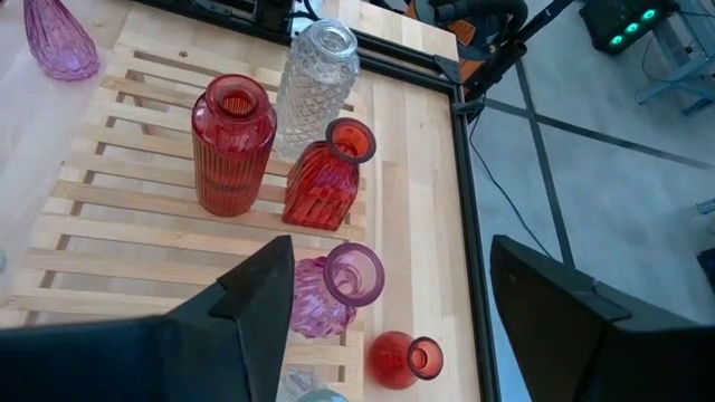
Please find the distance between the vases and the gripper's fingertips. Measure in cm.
17.7
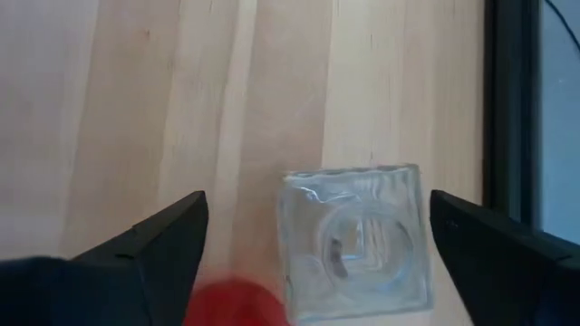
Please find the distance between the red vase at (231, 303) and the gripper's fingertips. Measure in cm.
8.9
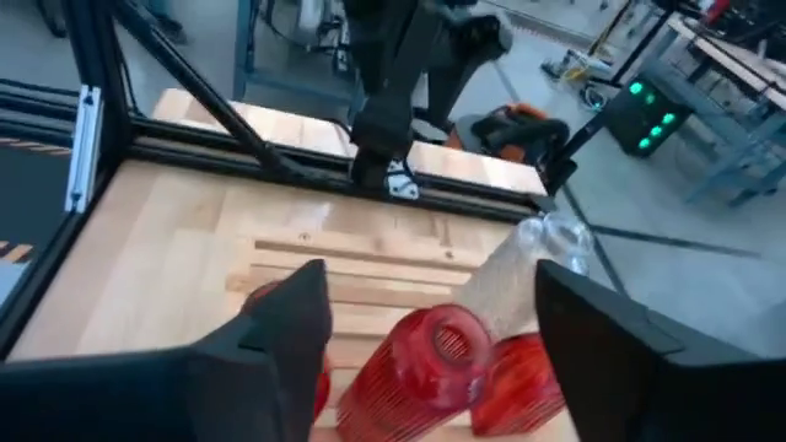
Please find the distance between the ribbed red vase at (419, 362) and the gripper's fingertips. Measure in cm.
8.9
